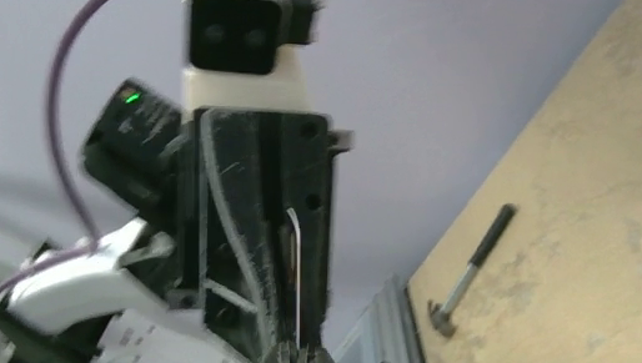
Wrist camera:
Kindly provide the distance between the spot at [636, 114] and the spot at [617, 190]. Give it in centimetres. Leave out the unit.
8.4
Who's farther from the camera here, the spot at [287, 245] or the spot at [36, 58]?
spot at [36, 58]
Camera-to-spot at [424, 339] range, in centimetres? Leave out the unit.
66.5
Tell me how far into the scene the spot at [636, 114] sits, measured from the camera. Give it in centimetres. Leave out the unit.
51.7
